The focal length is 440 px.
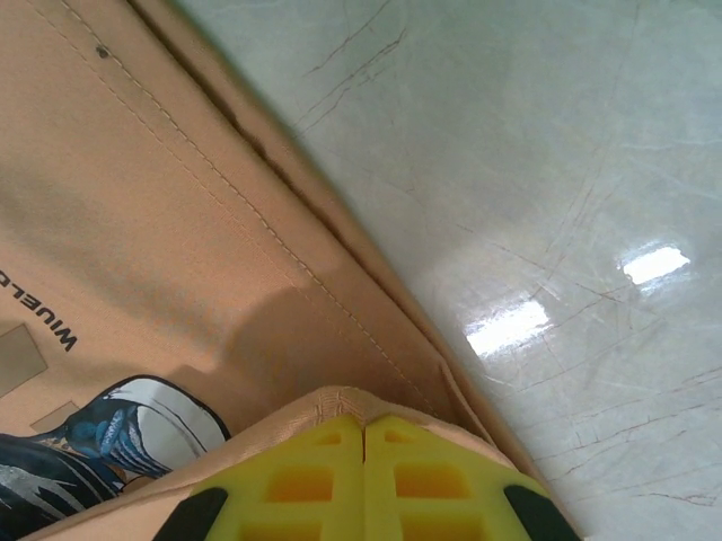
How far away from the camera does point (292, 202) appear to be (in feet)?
0.356

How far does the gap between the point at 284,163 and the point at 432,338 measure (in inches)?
2.32

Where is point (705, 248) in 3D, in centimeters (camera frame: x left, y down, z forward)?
(-7.8, -0.5, 9.8)

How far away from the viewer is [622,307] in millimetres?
107

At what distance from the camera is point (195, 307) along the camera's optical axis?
5.00 inches

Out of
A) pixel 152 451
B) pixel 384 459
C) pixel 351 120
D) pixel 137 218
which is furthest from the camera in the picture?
pixel 152 451

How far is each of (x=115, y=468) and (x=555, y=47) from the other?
7.19 inches

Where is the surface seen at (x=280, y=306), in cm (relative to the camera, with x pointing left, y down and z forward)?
(2.1, 0.9, 12.2)

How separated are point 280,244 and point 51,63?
0.223 feet

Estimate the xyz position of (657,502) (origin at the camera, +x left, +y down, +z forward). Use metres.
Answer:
(-0.092, 0.070, 0.134)

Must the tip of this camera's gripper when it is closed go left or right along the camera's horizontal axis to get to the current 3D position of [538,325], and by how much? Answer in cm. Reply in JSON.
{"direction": "right", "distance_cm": 4.5}

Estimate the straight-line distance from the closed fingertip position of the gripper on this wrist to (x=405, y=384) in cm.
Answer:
3.5

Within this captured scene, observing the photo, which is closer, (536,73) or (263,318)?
(536,73)

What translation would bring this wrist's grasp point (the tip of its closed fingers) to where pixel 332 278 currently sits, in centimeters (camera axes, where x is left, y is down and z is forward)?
(0.8, -3.3, 2.3)

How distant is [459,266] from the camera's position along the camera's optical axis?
109mm

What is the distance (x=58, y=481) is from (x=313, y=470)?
14.7 centimetres

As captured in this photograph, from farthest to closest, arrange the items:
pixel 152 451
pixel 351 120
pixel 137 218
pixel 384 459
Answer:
pixel 152 451, pixel 137 218, pixel 351 120, pixel 384 459

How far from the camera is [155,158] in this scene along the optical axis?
0.110m

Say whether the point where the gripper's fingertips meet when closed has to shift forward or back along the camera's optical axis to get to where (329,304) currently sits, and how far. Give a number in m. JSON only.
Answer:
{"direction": "forward", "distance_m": 0.026}

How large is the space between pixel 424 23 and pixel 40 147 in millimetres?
100

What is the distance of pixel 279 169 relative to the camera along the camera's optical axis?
0.106m

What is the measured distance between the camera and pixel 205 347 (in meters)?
0.133

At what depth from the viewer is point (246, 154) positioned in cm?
10.5

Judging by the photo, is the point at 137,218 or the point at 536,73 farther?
the point at 137,218

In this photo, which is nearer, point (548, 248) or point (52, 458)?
point (548, 248)

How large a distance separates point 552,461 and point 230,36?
0.143m

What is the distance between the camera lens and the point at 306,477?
71mm
